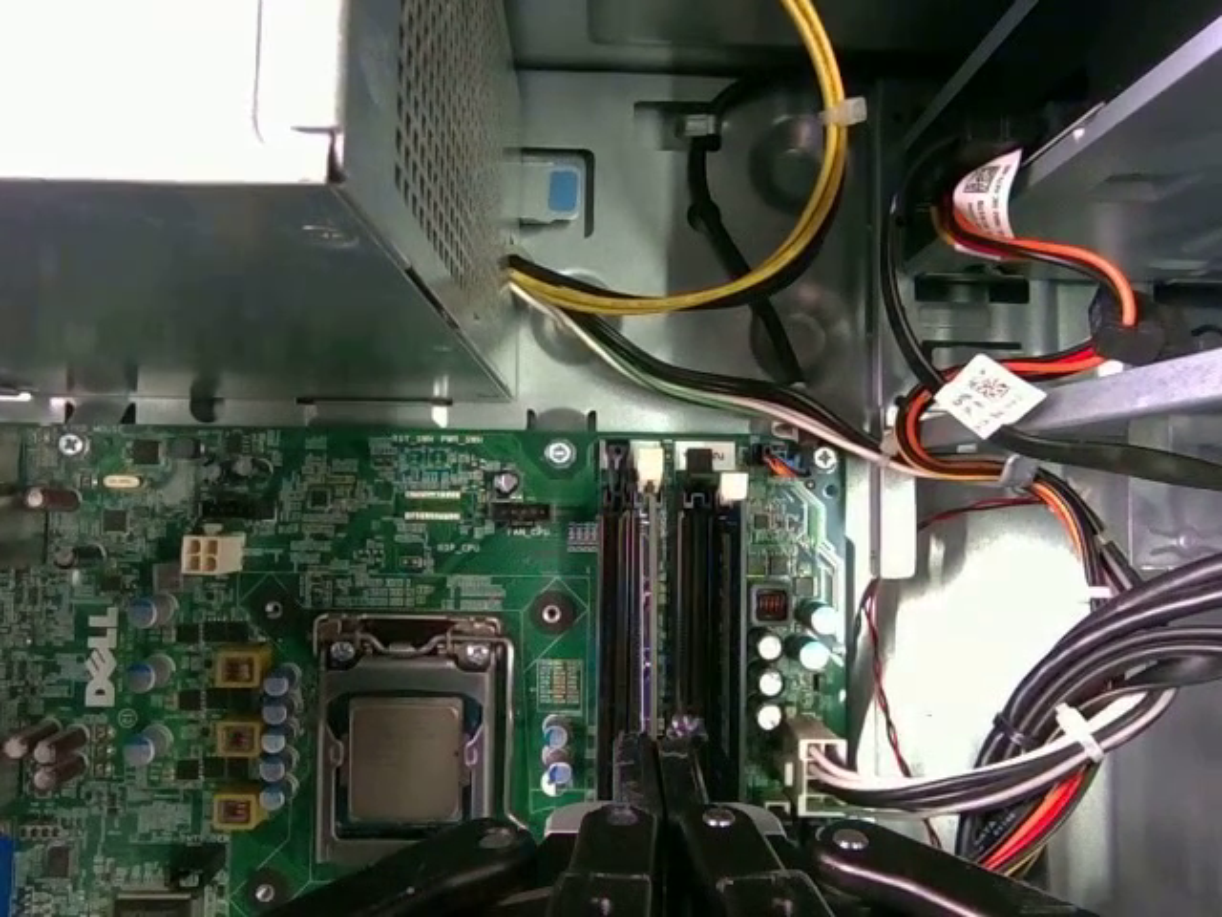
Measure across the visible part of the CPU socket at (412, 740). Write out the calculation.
Physical size ≈ 5.0 cm
Endpoints: (319, 740), (510, 740)
Apparent size = 510 - 319 = 191 px
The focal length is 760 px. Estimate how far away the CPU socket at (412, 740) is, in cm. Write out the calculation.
Depth = focal length × physical size / apparent size = 760 × 5.0 / 191 = 19.9 cm
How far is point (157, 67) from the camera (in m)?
0.07
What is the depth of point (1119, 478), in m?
0.17
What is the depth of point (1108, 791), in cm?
22.5
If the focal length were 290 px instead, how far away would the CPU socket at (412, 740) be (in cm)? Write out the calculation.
Depth = focal length × physical size / apparent size = 290 × 5.0 / 191 = 7.6 cm
